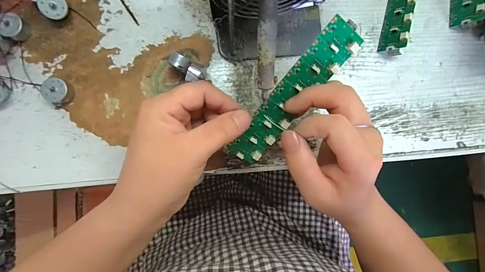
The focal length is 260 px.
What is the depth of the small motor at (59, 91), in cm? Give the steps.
Endpoints: (40, 92), (73, 92)
Physical span ≈ 3.3 cm
Apparent span = 73 - 40 = 33 px
Distance from the camera = focal length · physical span / apparent span = 260 · 3.3 / 33 = 26.0 cm
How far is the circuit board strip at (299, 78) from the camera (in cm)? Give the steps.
Endpoints: (353, 24), (237, 158)
Physical span ≈ 14.7 cm
Apparent span = √((353 - 237)² + (158 - 24)²) = 177 px
Distance from the camera = focal length · physical span / apparent span = 260 · 14.7 / 177 = 21.6 cm
